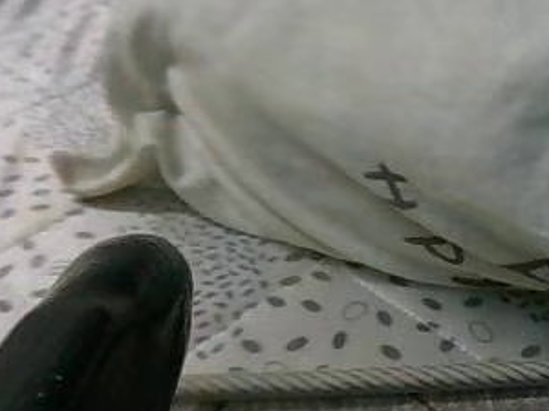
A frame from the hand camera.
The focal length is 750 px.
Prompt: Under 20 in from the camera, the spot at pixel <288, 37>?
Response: yes

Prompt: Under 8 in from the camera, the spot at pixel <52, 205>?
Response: no

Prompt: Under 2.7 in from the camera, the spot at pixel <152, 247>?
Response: no

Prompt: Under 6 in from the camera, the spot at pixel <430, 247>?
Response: no

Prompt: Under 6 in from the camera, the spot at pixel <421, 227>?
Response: no

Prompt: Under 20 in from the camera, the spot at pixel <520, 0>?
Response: yes

